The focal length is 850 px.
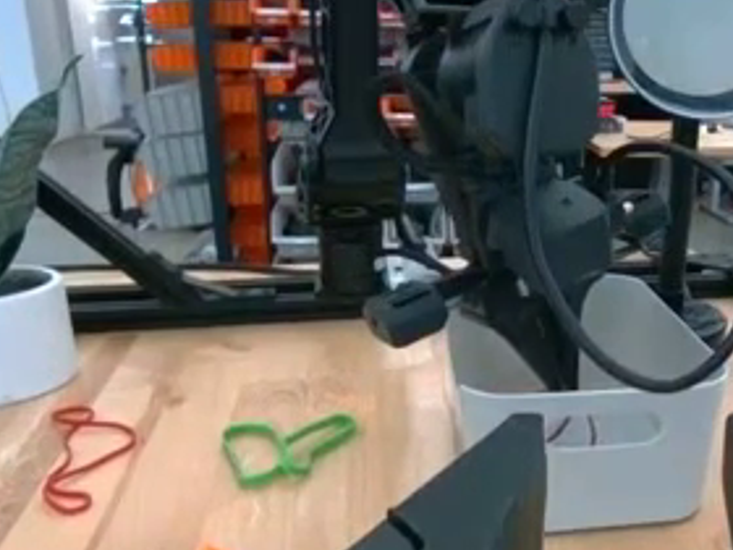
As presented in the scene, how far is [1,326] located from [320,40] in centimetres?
30.2

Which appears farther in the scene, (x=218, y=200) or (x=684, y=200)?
(x=218, y=200)

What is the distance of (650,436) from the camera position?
406 mm

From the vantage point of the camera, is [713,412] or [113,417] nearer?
[713,412]

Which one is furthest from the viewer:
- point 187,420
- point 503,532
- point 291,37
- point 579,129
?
point 291,37

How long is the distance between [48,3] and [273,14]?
3.07 m

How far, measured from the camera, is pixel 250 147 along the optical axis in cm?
283.4

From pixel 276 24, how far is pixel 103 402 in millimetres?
2155

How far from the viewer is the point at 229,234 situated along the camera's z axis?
9.566 feet

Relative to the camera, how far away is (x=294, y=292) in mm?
799

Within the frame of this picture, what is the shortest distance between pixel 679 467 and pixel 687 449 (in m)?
0.01

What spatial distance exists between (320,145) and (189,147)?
2.36 m

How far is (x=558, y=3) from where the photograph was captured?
373 mm

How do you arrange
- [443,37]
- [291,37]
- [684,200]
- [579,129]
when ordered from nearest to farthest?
[579,129]
[443,37]
[684,200]
[291,37]

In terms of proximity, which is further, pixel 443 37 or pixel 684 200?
pixel 684 200

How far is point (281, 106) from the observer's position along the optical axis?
2.73 m

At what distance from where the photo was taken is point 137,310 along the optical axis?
0.76m

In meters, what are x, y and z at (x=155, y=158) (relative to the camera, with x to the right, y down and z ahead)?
(-0.679, -0.386, 3.054)

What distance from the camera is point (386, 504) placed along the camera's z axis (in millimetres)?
461

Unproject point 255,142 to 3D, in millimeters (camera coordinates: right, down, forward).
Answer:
(-332, -414, 2819)

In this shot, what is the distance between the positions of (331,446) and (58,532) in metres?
0.15

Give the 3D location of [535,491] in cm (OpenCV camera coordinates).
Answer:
(1.7, 2.2, 8.6)

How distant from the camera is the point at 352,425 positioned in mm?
555
